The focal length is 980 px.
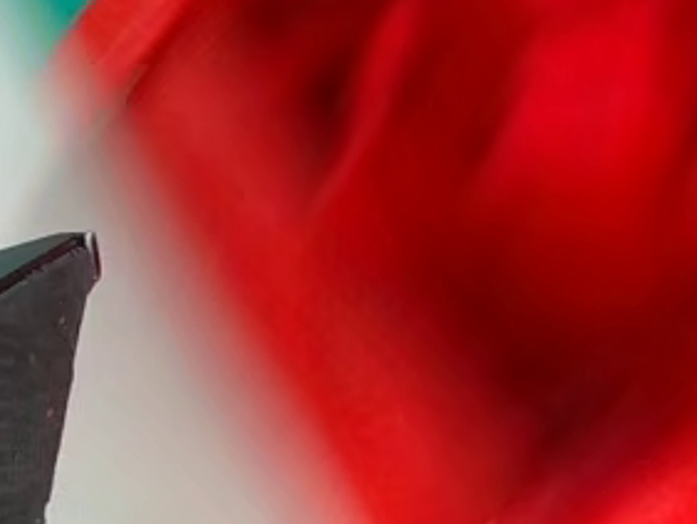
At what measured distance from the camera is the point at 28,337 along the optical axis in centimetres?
8.5

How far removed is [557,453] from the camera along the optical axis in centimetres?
14.5

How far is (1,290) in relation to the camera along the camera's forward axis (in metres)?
0.080

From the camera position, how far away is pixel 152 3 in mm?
150

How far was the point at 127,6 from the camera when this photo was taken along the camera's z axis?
15.2 cm
